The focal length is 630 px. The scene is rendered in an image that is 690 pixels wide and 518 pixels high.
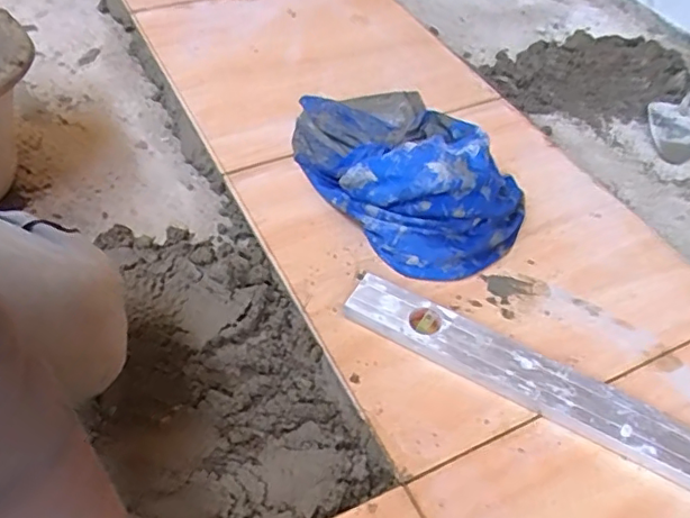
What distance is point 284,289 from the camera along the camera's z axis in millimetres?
620

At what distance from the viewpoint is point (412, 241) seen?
24.25 inches

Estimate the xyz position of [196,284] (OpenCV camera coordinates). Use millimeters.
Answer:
(-147, 25, 620)

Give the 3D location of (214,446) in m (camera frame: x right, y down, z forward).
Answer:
(-0.108, 0.154, 0.516)

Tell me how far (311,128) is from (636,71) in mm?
492

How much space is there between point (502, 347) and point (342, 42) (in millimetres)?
568

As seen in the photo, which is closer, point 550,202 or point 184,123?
point 550,202

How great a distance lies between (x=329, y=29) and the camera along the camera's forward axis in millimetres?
955

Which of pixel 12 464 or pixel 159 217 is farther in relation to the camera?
pixel 159 217

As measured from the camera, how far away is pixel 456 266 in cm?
62.6

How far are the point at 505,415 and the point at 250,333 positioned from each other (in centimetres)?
24.2

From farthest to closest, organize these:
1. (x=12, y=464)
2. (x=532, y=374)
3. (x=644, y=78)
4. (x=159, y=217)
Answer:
(x=644, y=78), (x=159, y=217), (x=532, y=374), (x=12, y=464)

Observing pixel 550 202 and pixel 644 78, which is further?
pixel 644 78

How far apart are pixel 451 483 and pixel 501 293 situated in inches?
7.98

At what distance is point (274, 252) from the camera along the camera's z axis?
0.638 meters

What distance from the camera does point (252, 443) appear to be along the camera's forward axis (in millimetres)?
521

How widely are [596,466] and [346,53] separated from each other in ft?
2.126

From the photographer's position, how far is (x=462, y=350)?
0.552 metres

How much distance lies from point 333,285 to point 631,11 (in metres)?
0.786

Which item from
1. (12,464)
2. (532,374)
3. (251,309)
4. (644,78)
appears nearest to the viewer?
(12,464)

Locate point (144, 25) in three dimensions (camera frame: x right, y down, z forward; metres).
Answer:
(-0.299, -0.348, 0.938)

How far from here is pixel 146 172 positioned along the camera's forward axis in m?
0.755

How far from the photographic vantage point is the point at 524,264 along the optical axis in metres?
0.648
